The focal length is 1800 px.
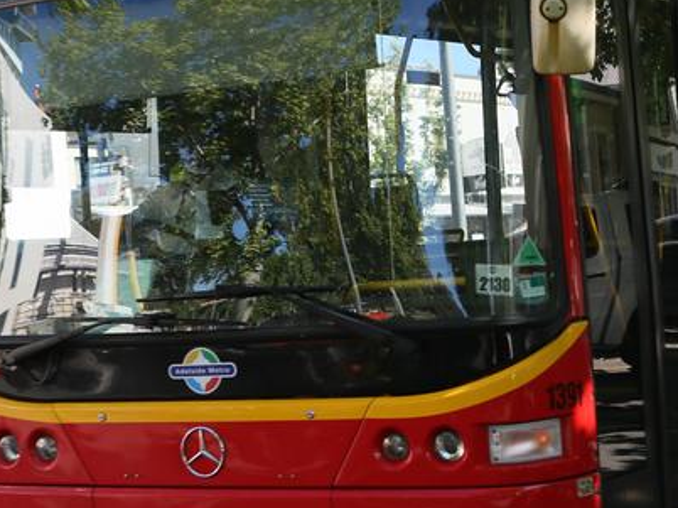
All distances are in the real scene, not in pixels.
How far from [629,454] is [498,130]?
139cm

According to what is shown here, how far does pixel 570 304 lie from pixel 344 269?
0.81m

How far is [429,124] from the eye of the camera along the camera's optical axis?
6443mm

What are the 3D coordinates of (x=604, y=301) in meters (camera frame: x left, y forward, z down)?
(-0.99, 6.74, 0.18)

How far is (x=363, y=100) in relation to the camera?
650 cm

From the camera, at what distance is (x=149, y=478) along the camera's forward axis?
6.72 metres

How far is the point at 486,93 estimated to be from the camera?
643 cm

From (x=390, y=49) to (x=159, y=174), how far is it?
3.32 feet

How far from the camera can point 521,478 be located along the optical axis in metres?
6.25

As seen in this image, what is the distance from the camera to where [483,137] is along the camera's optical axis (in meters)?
6.41

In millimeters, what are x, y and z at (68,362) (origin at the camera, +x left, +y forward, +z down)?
(1037, 6889, 413)

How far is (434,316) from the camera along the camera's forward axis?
6.32 meters

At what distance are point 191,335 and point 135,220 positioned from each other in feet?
1.66

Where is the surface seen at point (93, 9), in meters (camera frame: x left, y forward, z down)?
(0.95, 6.93, -0.95)

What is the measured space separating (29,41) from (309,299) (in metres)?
1.61

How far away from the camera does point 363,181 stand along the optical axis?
650 centimetres

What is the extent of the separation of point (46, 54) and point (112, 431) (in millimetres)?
1495

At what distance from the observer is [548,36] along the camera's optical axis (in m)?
6.22
